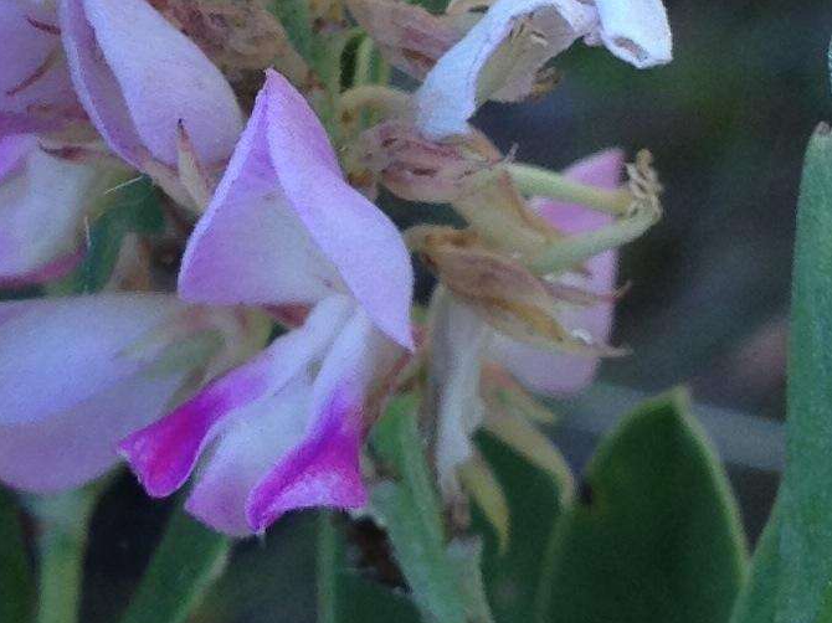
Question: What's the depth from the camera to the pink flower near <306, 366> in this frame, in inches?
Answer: It's about 3.9 in away.

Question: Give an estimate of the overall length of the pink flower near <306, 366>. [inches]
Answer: Best guess, 0.5 in.

